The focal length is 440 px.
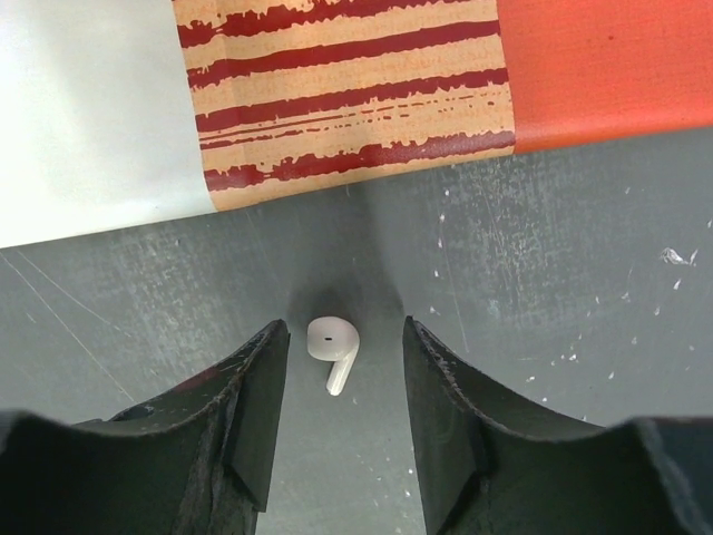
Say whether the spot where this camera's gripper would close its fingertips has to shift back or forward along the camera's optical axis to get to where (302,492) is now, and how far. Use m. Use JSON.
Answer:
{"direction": "forward", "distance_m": 0.032}

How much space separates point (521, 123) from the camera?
0.419ft

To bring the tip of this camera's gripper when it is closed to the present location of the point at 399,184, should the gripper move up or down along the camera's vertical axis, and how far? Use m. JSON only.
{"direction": "up", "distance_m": 0.048}

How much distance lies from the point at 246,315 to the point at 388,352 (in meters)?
0.053

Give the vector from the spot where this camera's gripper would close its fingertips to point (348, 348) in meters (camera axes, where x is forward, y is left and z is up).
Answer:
(0.001, -0.001, -0.006)

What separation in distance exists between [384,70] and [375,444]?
136 mm

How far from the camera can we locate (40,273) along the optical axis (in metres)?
0.151

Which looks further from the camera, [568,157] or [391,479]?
[391,479]

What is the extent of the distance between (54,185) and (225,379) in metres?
0.096

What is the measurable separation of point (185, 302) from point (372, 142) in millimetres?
86

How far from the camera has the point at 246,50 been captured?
124 millimetres

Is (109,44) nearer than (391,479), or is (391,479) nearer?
(109,44)

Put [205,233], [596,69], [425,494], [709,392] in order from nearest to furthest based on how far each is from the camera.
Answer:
1. [425,494]
2. [596,69]
3. [205,233]
4. [709,392]

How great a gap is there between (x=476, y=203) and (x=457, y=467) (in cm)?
9.2

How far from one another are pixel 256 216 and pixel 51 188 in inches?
2.56

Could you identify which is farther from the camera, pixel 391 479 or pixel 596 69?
pixel 391 479

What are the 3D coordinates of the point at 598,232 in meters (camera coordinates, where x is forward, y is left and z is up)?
(0.148, -0.083, 0.013)

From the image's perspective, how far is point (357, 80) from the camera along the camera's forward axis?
4.95 inches

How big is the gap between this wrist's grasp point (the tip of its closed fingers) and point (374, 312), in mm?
14

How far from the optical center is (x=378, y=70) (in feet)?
0.411

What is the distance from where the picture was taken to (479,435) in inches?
2.49

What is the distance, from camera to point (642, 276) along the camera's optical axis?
15.3 centimetres

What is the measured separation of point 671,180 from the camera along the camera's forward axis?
0.142 metres

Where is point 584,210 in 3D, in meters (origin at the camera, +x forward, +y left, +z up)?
(0.145, -0.076, 0.020)

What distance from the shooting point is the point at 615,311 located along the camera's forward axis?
0.514ft

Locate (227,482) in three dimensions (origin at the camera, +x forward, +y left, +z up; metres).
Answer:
(0.074, 0.022, -0.036)

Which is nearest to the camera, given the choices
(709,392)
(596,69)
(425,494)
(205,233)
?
(425,494)
